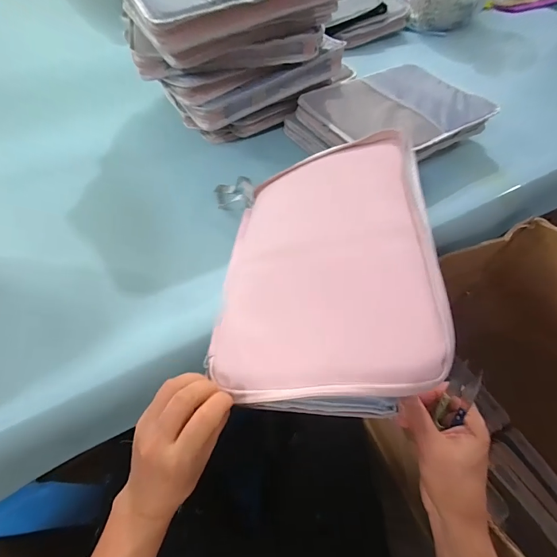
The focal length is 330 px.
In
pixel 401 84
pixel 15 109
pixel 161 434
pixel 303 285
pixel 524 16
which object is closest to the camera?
pixel 161 434

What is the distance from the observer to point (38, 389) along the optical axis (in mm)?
345

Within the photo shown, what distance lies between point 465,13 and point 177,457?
3.662ft

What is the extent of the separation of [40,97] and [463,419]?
52.96 inches

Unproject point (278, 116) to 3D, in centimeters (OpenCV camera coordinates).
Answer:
(0.1, -28.7, 59.0)

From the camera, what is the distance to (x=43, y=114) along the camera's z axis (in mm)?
1058

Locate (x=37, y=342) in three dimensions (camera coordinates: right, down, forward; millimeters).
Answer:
(-267, 71, 368)

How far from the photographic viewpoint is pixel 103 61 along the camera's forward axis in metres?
1.048

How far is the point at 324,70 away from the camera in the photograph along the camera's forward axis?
0.567m

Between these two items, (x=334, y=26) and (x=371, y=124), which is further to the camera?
(x=334, y=26)

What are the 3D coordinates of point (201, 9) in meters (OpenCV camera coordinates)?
(-0.093, -0.322, 0.398)

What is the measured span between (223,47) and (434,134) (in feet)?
1.115

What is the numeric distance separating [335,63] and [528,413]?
89.8cm

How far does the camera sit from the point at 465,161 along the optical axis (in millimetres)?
585

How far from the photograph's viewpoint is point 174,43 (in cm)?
41.8

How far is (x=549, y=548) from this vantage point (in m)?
0.697

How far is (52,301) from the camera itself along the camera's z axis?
400 mm

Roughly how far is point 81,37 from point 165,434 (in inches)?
48.57

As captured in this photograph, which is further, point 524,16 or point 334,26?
point 524,16

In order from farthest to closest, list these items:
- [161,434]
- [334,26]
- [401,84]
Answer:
[334,26], [401,84], [161,434]

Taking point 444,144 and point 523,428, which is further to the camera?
point 523,428

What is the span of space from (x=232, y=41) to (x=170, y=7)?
0.109 m

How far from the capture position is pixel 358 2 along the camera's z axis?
740 mm
